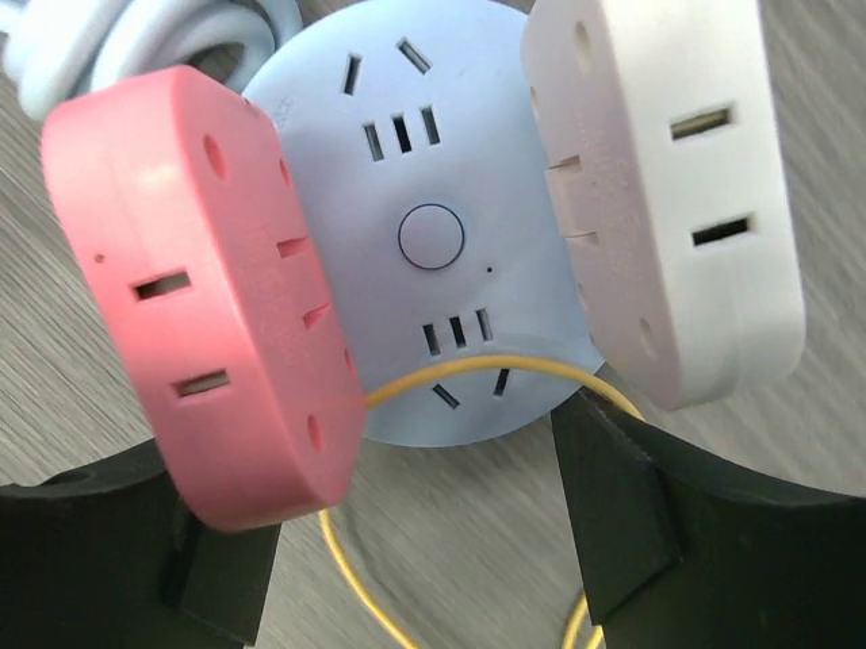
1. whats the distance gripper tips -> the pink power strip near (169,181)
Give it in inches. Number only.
4.0
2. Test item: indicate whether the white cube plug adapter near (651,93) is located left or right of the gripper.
right
